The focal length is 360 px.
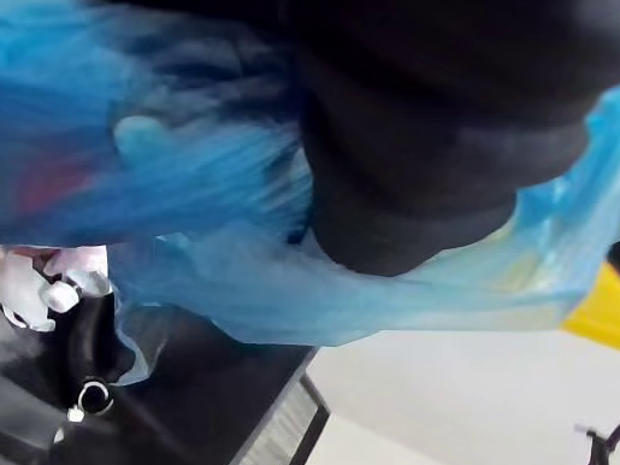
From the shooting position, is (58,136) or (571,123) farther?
(58,136)

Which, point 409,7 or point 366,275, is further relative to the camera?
point 366,275

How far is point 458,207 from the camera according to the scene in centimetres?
7.0

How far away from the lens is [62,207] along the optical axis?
108 mm

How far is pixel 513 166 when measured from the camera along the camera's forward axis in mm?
59

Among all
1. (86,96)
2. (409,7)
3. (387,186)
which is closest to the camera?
(409,7)

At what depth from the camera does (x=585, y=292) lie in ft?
0.315

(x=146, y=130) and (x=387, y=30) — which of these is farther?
(x=146, y=130)

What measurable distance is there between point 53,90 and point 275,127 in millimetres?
55

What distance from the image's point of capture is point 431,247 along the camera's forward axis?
0.288 ft

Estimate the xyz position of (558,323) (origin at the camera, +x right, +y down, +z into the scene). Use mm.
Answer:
(71, 26, 101)

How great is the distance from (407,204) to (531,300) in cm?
5.7

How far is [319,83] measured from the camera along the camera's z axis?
0.210 ft

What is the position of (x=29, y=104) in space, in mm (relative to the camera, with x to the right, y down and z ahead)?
(-69, -32, 93)

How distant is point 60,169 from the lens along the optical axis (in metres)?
0.100

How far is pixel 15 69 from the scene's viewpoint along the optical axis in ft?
0.299

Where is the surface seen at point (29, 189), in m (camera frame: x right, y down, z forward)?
(-0.079, -0.012, 0.106)

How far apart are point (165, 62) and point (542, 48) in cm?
7.8

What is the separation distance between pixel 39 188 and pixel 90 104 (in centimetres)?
3.2

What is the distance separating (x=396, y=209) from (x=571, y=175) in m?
0.044

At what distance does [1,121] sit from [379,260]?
0.103 m

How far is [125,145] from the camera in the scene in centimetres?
9.4

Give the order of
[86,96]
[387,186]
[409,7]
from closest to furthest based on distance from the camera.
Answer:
1. [409,7]
2. [387,186]
3. [86,96]
